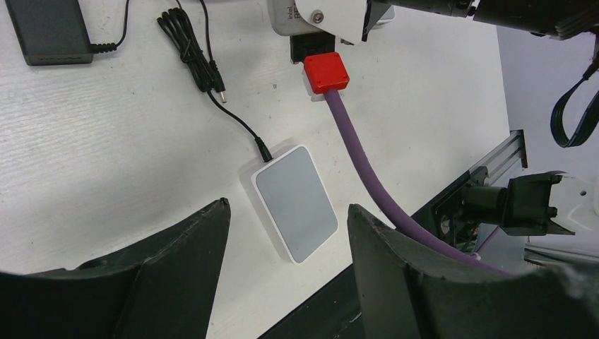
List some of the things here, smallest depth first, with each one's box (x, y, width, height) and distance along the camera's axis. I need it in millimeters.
1. black power adapter: [5, 0, 111, 66]; 177 mm
2. black coiled cable: [157, 0, 116, 162]; 232 mm
3. white rectangular box: [242, 145, 96, 118]; 286 mm

